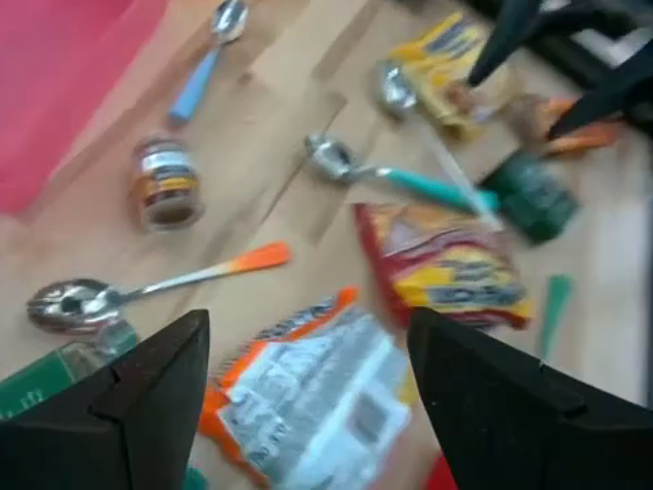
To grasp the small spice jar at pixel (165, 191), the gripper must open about 0.042 m.
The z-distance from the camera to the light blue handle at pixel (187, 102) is 0.334 m.
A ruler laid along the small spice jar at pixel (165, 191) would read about 0.062 m.
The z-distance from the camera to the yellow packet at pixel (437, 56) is 0.431 m.
